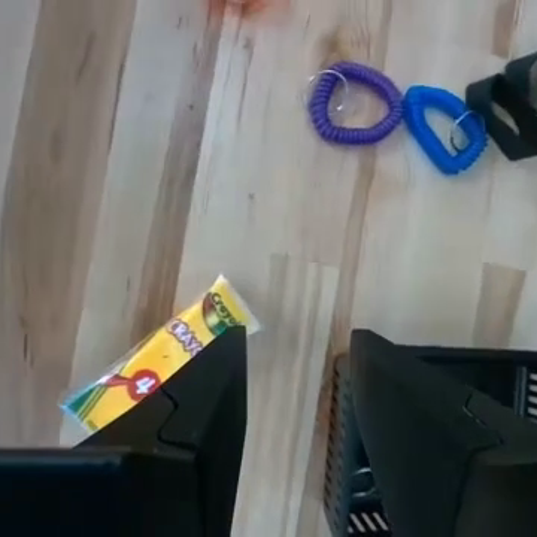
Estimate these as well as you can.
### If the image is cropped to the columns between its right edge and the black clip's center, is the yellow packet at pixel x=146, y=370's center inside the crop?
no

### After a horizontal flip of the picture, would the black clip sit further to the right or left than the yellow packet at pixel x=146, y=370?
left

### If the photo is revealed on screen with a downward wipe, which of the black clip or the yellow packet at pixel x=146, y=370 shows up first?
the black clip

